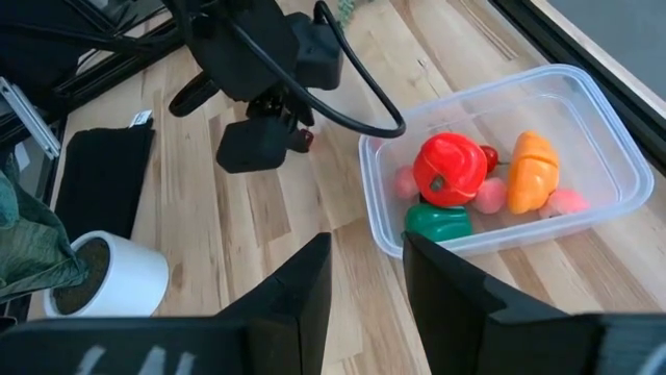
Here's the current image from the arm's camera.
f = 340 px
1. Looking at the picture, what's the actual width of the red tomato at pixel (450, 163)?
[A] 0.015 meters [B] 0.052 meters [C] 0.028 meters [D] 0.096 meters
[B] 0.052 meters
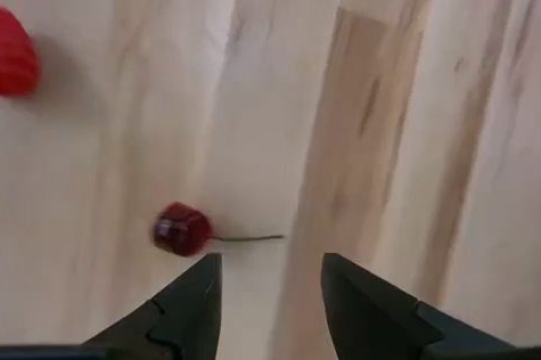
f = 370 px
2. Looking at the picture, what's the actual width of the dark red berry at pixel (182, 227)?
0.020 meters
